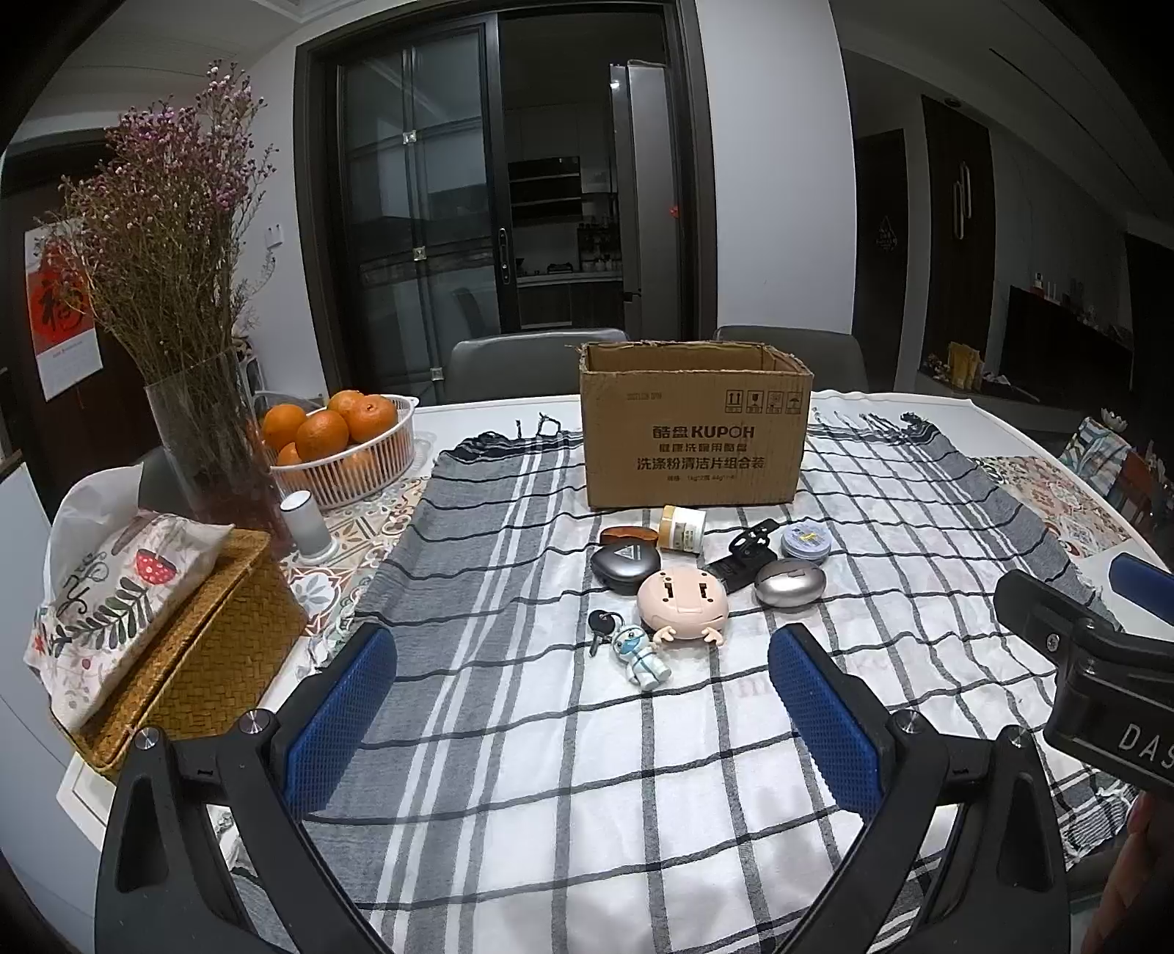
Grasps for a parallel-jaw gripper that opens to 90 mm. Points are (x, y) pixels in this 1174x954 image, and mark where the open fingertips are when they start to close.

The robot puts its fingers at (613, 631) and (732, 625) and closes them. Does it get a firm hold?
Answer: Yes

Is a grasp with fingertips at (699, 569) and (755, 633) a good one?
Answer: No

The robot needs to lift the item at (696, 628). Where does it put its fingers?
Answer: [[627, 609], [734, 633]]

